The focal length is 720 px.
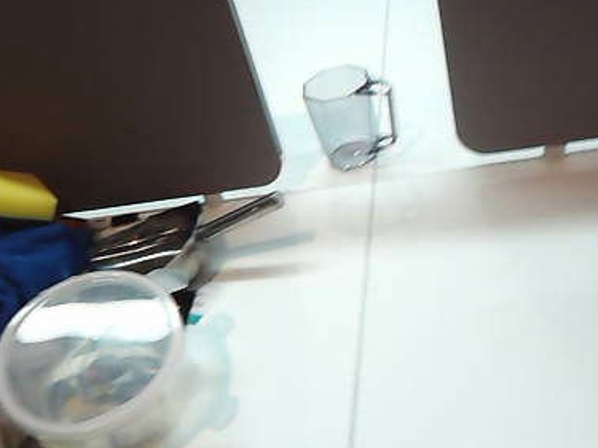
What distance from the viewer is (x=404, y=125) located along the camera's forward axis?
942 mm

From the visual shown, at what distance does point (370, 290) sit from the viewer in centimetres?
72.1

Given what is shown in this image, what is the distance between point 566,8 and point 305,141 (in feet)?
1.298

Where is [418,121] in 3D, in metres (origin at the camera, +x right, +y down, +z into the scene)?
(0.156, -0.133, 0.940)

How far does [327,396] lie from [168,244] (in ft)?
0.937

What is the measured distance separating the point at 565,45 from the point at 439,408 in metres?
0.372

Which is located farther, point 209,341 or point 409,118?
point 409,118

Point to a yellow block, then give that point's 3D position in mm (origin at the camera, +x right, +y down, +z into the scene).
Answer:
[11,190], at (-324, -38, 821)

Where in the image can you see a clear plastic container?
(90, 349)

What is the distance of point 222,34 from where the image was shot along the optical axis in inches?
28.96

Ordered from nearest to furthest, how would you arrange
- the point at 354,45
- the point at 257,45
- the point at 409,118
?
the point at 409,118 < the point at 354,45 < the point at 257,45

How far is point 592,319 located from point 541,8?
293mm

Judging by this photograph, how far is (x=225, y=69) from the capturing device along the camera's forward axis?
29.97 inches

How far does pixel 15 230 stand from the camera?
83.6 cm

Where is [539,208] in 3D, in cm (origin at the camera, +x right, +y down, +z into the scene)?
(25.0, -1.7, 75.0)

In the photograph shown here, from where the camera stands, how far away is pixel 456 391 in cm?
60.1

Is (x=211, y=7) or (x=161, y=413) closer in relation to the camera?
(x=161, y=413)

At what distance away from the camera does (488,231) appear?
2.434ft

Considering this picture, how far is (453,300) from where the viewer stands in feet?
2.235
